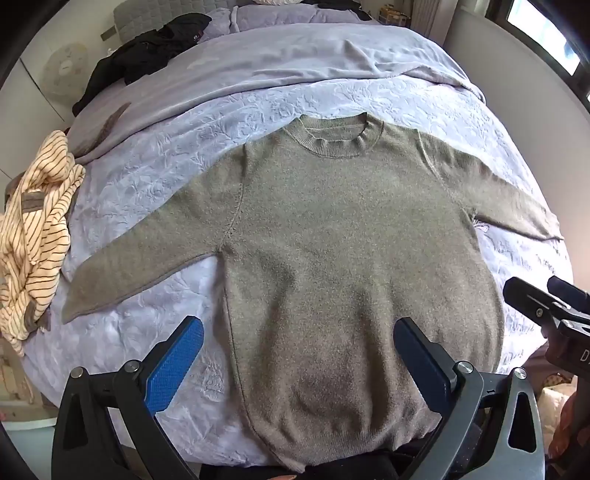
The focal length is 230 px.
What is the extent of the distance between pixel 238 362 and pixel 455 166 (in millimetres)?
498

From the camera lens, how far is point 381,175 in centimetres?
32.6

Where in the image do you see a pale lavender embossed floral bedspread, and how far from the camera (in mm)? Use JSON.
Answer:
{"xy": [155, 174], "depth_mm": 372}

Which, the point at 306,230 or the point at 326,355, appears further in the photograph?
the point at 306,230

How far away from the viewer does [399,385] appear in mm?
216

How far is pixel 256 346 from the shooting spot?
0.265 meters

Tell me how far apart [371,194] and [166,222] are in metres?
0.335

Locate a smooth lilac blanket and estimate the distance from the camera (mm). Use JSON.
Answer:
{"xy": [258, 63], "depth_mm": 458}

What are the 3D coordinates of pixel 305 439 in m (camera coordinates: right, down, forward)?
(0.010, 0.251, 0.226)

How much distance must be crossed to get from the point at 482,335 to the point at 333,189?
0.309m

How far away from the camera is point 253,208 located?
31.9 centimetres

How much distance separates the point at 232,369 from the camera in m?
0.256

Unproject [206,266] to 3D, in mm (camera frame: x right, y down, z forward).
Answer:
(-133, 22, 312)

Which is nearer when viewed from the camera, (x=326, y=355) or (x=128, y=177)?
(x=326, y=355)

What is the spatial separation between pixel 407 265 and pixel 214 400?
31.9 cm

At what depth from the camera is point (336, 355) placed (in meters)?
0.248

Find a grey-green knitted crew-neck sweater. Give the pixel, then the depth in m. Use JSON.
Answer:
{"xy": [332, 236], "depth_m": 0.300}

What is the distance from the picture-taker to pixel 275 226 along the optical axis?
1.007ft

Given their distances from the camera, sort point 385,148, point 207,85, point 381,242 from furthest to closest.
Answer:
1. point 207,85
2. point 385,148
3. point 381,242

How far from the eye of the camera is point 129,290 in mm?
295
